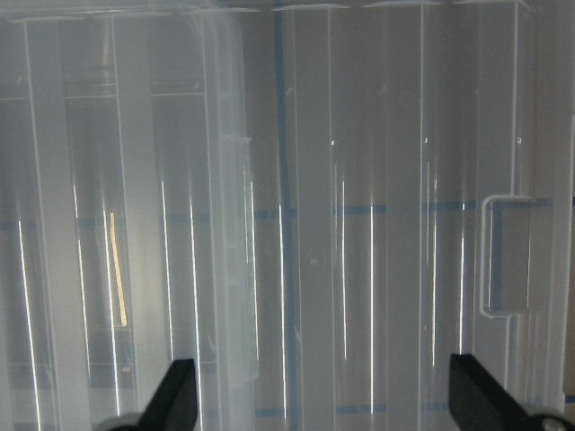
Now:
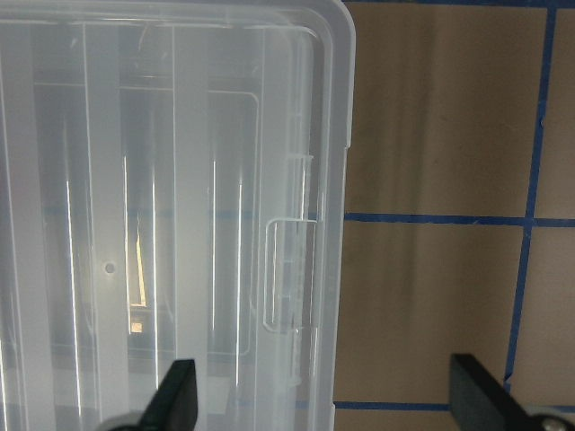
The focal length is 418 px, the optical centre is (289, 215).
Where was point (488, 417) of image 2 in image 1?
on the gripper
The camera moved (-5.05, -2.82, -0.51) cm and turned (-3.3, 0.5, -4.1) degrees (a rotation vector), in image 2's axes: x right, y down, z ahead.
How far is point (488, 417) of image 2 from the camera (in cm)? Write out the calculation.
In image 1: it moves with the camera, so can't triangulate
Estimated depth ≈ 11.7 cm
